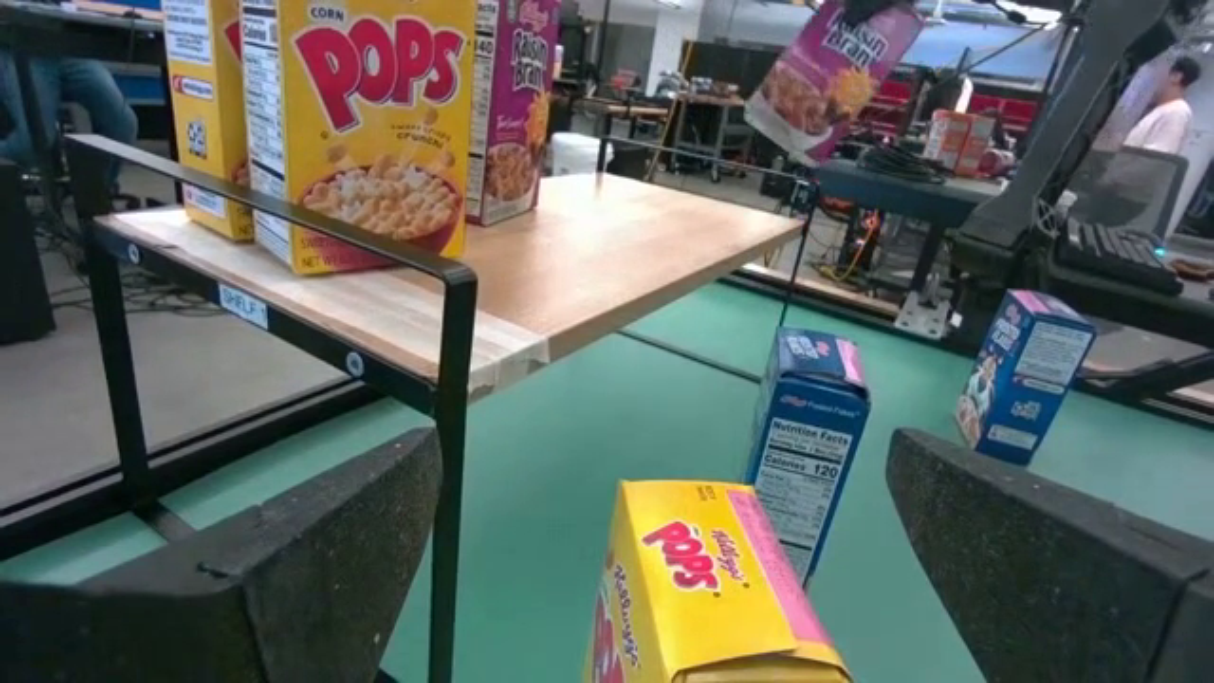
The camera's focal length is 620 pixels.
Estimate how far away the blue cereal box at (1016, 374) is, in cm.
46.7
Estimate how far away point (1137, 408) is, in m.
0.632
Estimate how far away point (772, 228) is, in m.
0.440
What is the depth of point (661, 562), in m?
0.155
